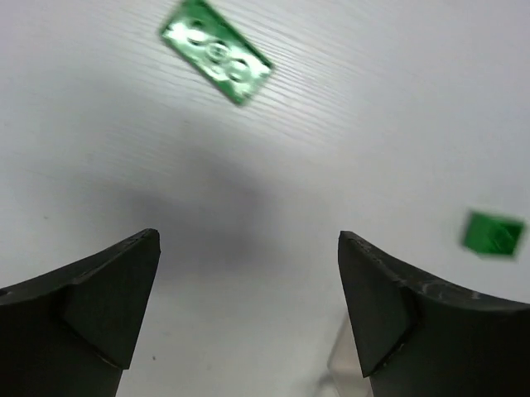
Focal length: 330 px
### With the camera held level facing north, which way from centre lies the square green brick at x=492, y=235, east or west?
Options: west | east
east

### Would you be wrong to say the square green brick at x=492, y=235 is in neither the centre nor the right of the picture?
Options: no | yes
yes

